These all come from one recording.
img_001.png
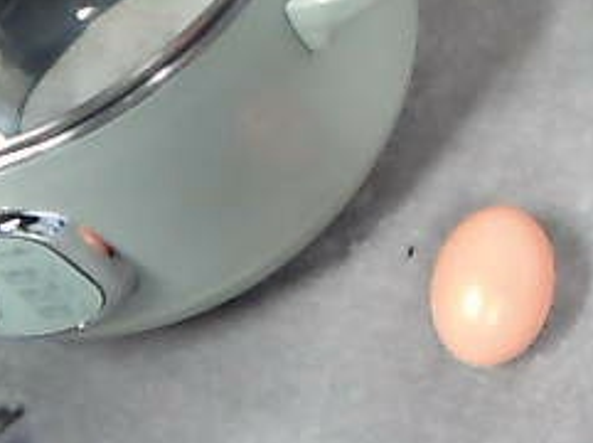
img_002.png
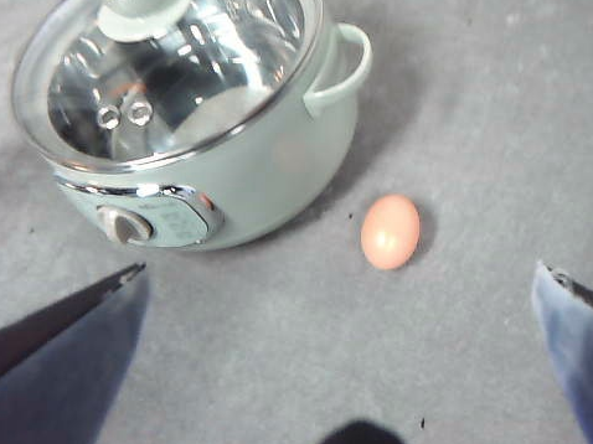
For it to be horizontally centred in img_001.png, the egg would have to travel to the left.
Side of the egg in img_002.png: right.
